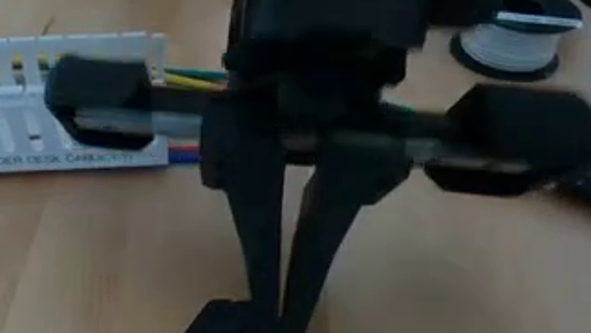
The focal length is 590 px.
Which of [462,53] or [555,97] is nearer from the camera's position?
[555,97]

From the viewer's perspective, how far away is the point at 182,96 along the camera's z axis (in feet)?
0.713

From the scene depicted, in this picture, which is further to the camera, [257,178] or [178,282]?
[178,282]

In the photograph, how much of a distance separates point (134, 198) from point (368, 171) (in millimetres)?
126

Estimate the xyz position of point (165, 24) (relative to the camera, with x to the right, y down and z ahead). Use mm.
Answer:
(-94, -102, 426)

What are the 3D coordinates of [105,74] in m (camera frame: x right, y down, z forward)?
(-0.066, -0.032, 0.201)

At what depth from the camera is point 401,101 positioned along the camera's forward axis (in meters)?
0.373

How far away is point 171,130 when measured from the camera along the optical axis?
0.730ft

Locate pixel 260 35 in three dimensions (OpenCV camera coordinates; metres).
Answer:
(-0.011, -0.036, 0.171)

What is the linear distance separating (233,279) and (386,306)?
0.063 meters

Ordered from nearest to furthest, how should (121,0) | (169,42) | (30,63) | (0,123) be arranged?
(0,123) → (30,63) → (169,42) → (121,0)

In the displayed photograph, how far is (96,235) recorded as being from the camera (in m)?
0.256

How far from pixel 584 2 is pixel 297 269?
1.338ft

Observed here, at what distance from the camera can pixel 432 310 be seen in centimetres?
24.8

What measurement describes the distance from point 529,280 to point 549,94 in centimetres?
9.2

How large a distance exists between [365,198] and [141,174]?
0.134 m

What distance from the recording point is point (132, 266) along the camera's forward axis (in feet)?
0.802

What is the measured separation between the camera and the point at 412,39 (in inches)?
6.79

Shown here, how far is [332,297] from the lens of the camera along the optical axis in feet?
0.807

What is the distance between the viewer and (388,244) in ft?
0.902

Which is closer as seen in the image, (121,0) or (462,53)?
(462,53)

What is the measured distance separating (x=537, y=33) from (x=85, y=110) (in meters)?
0.293

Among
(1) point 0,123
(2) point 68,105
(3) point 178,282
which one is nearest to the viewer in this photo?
(2) point 68,105
